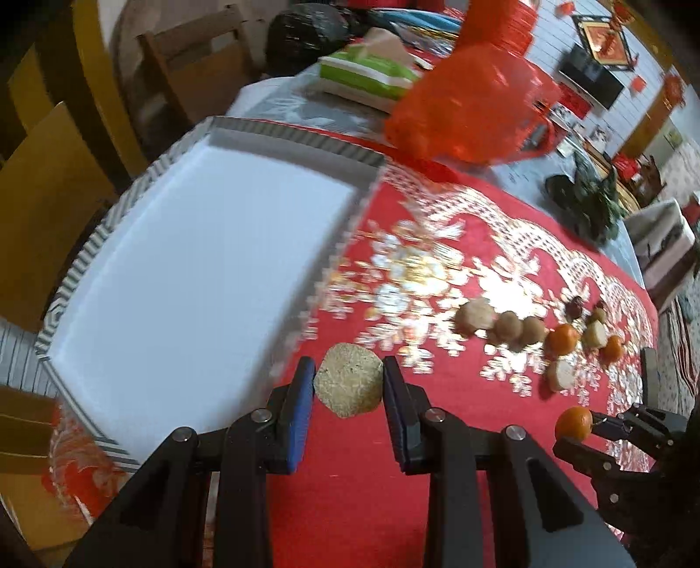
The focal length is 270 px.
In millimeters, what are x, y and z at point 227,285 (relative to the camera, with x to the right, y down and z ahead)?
(-94, -7, 196)

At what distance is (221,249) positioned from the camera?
0.208 m

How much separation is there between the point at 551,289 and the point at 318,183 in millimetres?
278

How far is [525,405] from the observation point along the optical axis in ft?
0.603

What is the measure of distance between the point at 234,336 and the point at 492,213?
0.294 meters

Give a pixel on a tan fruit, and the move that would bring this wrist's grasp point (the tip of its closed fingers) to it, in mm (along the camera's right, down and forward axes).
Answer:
(349, 380), offset (1, 2, -20)

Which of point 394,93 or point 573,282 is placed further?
point 394,93

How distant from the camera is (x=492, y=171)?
0.324 m

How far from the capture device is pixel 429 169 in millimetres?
285

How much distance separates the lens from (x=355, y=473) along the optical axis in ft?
0.502

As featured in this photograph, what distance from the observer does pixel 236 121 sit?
242 mm

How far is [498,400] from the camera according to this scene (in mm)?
184

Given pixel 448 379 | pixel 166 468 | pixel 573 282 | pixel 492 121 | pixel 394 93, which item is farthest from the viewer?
pixel 394 93

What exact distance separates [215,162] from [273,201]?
0.102 m

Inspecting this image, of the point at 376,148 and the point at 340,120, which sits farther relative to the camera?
the point at 340,120

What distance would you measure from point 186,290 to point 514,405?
290mm

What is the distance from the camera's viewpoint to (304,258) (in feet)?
0.700

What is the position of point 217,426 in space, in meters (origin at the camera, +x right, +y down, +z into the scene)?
(-0.090, 0.091, 0.153)
